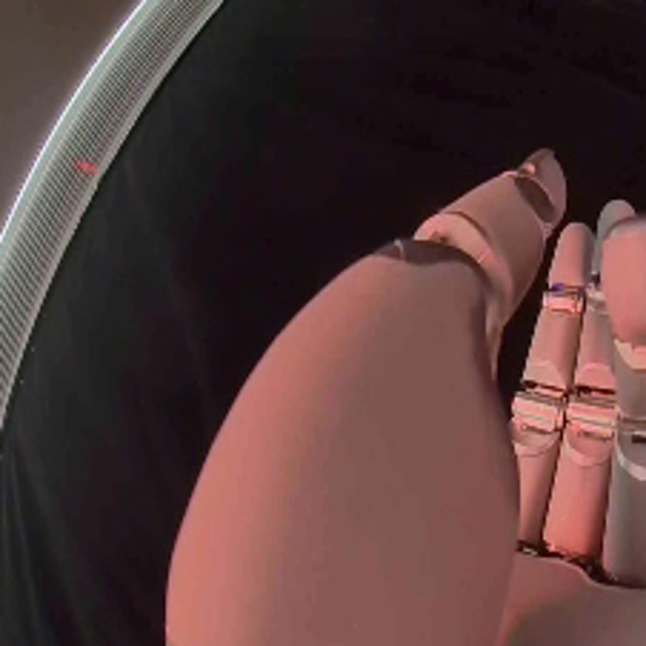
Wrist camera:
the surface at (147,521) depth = 31.1 in
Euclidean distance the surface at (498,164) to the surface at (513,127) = 2.8 in
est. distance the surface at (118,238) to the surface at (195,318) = 17.9 in
